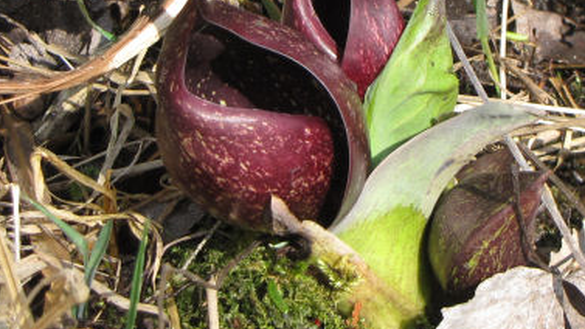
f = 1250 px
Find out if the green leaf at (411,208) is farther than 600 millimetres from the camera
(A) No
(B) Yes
(A) No
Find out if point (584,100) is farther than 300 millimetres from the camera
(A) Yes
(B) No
(A) Yes
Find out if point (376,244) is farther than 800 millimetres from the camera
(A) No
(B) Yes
(A) No
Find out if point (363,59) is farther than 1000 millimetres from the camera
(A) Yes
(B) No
(B) No
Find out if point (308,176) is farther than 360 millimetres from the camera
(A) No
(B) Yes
(B) Yes
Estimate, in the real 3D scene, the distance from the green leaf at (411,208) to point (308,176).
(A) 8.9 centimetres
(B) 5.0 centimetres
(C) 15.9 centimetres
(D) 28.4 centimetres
(B) 5.0 centimetres
